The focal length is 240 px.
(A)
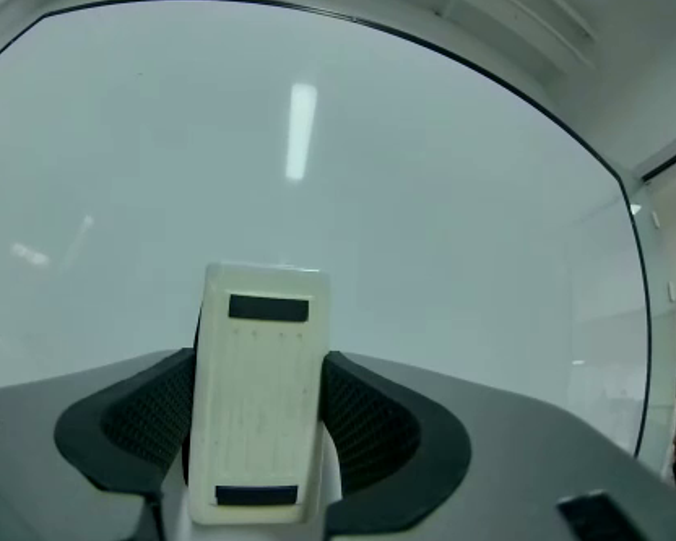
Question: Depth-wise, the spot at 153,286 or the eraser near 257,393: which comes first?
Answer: the eraser near 257,393

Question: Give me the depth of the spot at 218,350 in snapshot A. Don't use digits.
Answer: eight centimetres

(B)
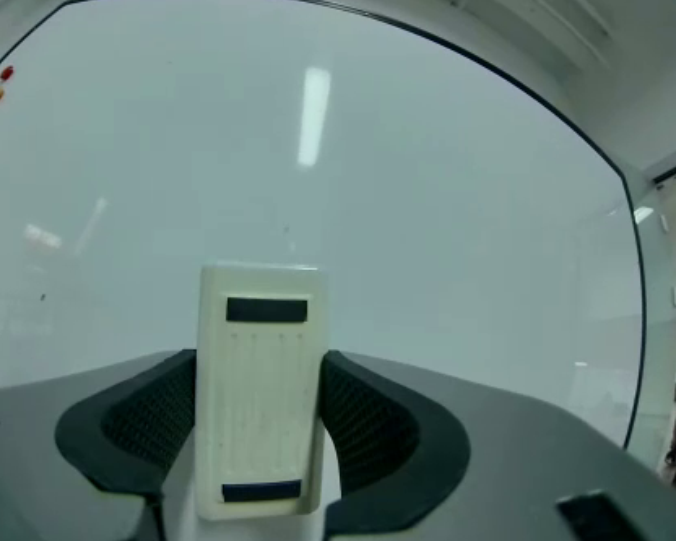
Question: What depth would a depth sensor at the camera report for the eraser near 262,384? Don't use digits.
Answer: nine centimetres

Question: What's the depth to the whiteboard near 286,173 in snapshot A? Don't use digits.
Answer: fourteen centimetres

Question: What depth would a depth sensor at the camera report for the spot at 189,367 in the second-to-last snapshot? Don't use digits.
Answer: eight centimetres

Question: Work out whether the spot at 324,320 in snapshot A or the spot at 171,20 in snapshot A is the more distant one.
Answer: the spot at 171,20 in snapshot A

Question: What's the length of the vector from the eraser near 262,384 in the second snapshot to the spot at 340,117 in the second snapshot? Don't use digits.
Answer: twenty centimetres

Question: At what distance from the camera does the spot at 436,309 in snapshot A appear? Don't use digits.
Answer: fifteen centimetres

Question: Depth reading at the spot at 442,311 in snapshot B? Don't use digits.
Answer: seventeen centimetres

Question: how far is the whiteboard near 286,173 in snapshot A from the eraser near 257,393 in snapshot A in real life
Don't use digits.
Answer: twelve centimetres

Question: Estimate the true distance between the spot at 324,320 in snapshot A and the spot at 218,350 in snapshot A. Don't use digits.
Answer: four centimetres

